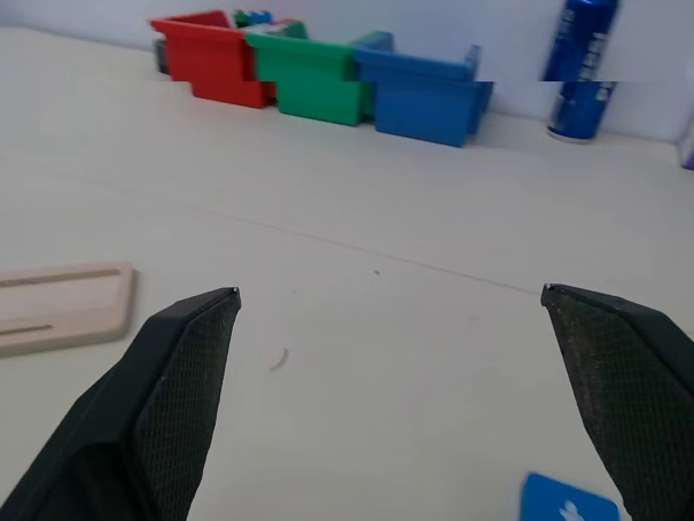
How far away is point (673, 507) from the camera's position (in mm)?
63

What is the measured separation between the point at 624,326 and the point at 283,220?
10.76 inches

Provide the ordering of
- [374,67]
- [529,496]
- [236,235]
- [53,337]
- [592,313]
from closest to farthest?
[592,313]
[529,496]
[53,337]
[236,235]
[374,67]

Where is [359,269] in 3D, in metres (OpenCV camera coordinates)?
(0.008, 0.006, 0.285)

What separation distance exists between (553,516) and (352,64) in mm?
462

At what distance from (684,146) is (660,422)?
0.591 metres

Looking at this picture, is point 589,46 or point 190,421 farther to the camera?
point 589,46

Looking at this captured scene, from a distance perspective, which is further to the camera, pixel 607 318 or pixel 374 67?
pixel 374 67

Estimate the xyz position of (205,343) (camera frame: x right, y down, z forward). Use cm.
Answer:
(-2.5, 1.5, 8.2)

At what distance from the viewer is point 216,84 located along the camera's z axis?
1.816 ft

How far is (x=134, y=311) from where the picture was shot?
0.771 ft

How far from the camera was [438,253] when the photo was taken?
1.014ft

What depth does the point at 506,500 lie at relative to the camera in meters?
0.167

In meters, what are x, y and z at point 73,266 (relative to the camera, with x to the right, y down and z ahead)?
(-0.157, 0.004, 0.259)

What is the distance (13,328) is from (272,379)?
0.129 meters

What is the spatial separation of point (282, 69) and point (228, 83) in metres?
0.076

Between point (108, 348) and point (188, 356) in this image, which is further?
point (108, 348)

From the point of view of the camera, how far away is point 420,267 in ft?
0.958

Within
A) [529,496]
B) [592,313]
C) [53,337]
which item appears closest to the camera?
[592,313]

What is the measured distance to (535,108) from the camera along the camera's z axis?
0.591 meters

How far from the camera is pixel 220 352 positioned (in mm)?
92

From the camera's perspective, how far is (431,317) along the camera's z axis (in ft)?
0.825

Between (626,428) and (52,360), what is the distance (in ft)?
0.743
